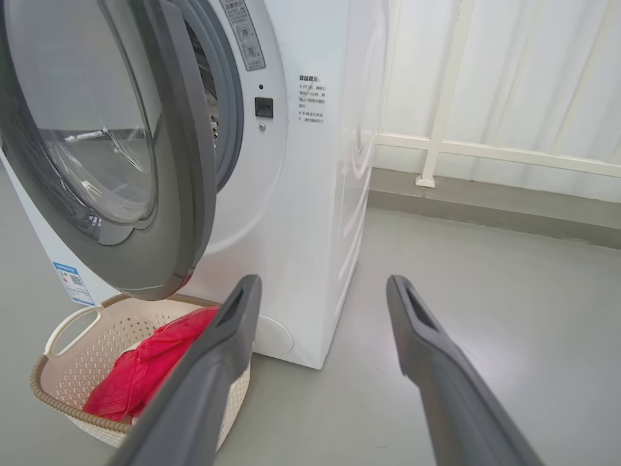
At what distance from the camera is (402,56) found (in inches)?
40.89

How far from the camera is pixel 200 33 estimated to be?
0.342m

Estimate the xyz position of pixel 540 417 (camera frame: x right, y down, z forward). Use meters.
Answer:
(0.383, 0.308, 0.516)

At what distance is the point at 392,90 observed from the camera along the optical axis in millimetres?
1097

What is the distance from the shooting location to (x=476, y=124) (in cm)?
109.2

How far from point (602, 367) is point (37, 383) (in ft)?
3.183

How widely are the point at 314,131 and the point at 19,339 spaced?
73.5 centimetres

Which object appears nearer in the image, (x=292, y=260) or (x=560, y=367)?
(x=292, y=260)

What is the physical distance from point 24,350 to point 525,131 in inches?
58.34

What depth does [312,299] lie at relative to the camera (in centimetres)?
47.0

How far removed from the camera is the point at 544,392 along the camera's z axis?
21.93 inches

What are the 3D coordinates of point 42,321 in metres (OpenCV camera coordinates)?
(-0.580, 0.192, 0.667)

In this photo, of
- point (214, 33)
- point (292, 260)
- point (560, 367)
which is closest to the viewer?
point (214, 33)

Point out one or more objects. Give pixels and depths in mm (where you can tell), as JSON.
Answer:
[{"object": "small blue label", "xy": [71, 284], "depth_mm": 655}, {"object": "white rail", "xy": [546, 158], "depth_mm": 1014}, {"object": "cream basket", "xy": [38, 382], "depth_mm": 418}, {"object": "white washing machine", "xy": [301, 227], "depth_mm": 411}, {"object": "door", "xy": [191, 194]}]

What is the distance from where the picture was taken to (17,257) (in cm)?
86.6

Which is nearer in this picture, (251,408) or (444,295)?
(251,408)

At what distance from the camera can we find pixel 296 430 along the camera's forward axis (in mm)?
489

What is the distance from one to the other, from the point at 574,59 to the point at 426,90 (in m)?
0.432
